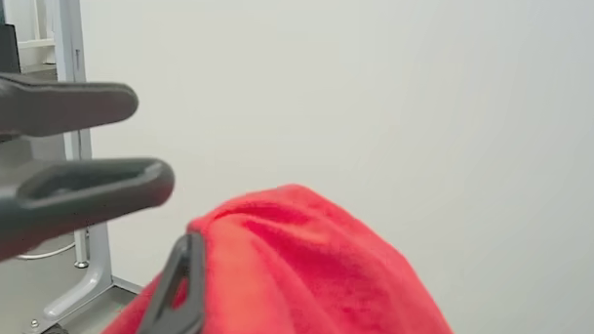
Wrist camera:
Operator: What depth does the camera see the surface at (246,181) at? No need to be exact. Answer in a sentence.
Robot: The surface at (246,181) is at a depth of 73 centimeters.
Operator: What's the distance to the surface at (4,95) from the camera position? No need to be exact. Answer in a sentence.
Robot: From where the picture was taken, the surface at (4,95) is about 11 centimeters away.
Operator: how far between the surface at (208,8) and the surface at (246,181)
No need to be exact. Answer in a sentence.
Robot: A string stretched from the surface at (208,8) to the surface at (246,181) would measure 25 centimeters.
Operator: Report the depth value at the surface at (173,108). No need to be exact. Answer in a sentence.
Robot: The estimated depth of the surface at (173,108) from the camera is 75 centimeters.
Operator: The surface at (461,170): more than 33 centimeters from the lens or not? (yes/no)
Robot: Yes
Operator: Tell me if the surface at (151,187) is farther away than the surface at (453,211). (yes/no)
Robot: No
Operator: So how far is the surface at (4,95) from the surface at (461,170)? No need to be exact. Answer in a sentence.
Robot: Measured point to point, the surface at (4,95) and the surface at (461,170) are 57 centimeters apart.
